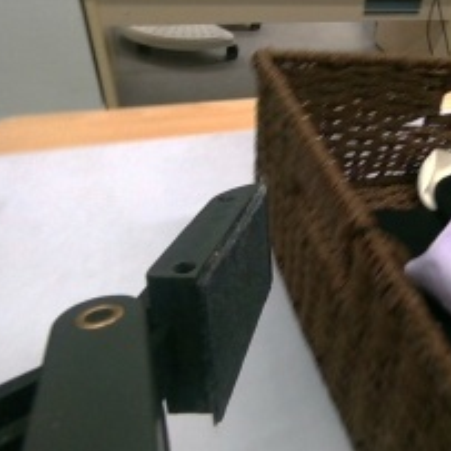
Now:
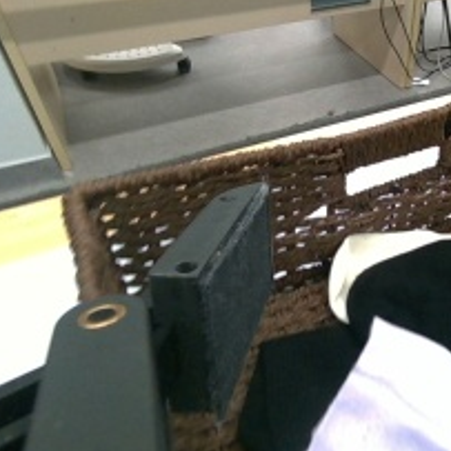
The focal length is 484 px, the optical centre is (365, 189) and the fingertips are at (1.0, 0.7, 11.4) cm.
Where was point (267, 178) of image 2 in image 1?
[388, 80]
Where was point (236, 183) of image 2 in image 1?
[366, 78]
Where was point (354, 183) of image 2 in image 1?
[447, 104]
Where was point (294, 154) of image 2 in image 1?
[412, 63]
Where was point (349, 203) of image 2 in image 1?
[441, 120]
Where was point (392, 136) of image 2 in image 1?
out of view
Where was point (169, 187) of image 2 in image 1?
[321, 68]
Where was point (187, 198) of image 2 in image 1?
[328, 83]
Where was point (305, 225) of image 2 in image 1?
[405, 130]
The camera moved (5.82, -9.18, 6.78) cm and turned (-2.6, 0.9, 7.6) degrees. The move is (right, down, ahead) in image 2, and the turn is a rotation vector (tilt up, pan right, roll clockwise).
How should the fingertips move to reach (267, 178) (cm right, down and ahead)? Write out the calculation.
Same point in image 1: (388, 80)
Lens distortion: small
Corrected for the turn = (388, 80) rotated by (2.6, -0.9, -7.6) degrees = (364, 55)
Shift in y = 55 − 178 = -123 px
Pixels from centre = 55 − 189 = -134 px
Depth = (focal length × move down − pixels from centre × move ahead) ÷ shift = (484 × (-9.18) − (-134) × 6.78) ÷ (-123) = (-4443.12 − (-908.52)) ÷ (-123) = -3534.6 ÷ (-123) = 28.7 cm
Right of the camera = (x − centre x) × depth ÷ focal length = (267 − 365) × 28.7 ÷ 484 = -5.8 cm
Down from the camera = (y − centre y) × depth ÷ focal length = (178 − 189) × 28.7 ÷ 484 = -0.7 cm
From the fingertips = (right, down, depth) − fingertips = (-5.8, -0.7, 28.7) − (1.0, 0.7, 11.4) = (-6.8, -1.4, 17.3) cm
Between the fingers? no
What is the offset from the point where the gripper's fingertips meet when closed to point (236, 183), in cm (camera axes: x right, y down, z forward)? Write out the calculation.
Same point in image 1: (366, 78)
Lens distortion: small
Corrected for the turn = (366, 78) rotated by (2.6, -0.9, -7.6) degrees = (342, 56)
Shift in y = 56 − 183 = -127 px
Pixels from centre = 56 − 189 = -133 px
Depth = (focal length × move down − pixels from centre × move ahead) ÷ shift = (484 × (-9.18) − (-133) × 6.78) ÷ (-127) = (-4443.12 − (-901.74)) ÷ (-127) = -3541.38 ÷ (-127) = 27.9 cm
Right of the camera = (x − centre x) × depth ÷ focal length = (236 − 365) × 27.9 ÷ 484 = -7.4 cm
Down from the camera = (y − centre y) × depth ÷ focal length = (183 − 189) × 27.9 ÷ 484 = -0.3 cm
From the fingertips = (right, down, depth) − fingertips = (-7.4, -0.3, 27.9) − (1.0, 0.7, 11.4) = (-8.4, -1.0, 16.5) cm
Between the fingers? no
